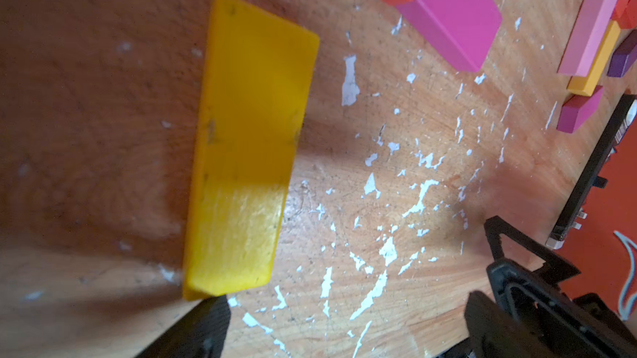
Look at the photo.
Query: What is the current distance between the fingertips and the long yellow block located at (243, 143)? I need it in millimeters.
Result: 68
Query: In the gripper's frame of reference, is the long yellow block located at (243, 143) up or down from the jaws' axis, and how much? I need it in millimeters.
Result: up 60
